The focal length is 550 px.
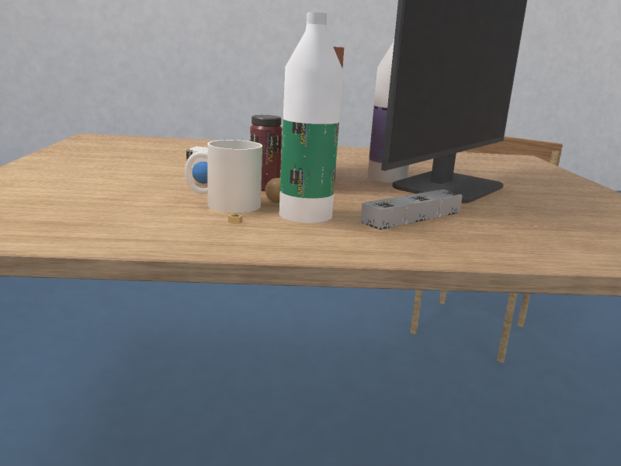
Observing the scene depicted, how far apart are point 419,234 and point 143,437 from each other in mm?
1253

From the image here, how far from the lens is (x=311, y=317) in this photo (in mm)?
2509

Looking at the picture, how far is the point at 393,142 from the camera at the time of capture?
3.012 feet

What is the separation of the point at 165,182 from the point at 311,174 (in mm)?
358

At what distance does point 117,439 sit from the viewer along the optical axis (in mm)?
1673

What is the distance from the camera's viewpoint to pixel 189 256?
27.56 inches

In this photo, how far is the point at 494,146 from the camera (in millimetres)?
2418

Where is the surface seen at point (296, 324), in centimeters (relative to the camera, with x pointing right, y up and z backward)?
(-6.0, -40.6, -243.7)

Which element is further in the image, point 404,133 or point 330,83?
point 404,133

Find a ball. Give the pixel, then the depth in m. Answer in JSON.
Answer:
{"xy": [200, 172], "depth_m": 1.041}

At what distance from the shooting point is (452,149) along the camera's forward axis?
1117 millimetres

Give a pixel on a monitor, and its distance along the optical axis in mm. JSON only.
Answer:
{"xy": [450, 88], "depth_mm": 1041}

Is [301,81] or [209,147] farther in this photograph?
[209,147]

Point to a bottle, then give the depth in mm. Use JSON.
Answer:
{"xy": [310, 126], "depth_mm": 817}

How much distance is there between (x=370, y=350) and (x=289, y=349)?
0.33 meters

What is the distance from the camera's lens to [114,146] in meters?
1.38

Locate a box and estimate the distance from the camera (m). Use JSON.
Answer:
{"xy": [410, 209], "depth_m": 0.883}

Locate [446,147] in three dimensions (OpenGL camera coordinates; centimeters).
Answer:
(27.2, 17.0, -109.3)

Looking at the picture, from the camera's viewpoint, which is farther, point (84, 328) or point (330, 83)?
point (84, 328)

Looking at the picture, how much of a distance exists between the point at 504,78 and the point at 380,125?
33.9 cm

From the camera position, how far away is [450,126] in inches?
42.65
